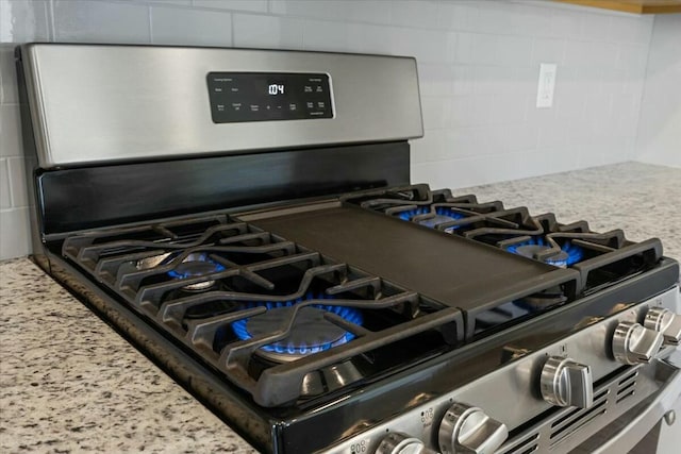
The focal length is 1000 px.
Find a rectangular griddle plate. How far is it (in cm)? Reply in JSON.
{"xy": [413, 254], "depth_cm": 136.8}
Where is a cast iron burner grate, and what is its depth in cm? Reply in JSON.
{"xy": [266, 307], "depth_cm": 119.0}
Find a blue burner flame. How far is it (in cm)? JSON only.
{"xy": [303, 346], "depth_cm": 108.8}
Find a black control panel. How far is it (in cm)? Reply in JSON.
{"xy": [268, 97], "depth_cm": 156.5}
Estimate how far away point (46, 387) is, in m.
1.052
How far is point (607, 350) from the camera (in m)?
1.304
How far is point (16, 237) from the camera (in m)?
1.440
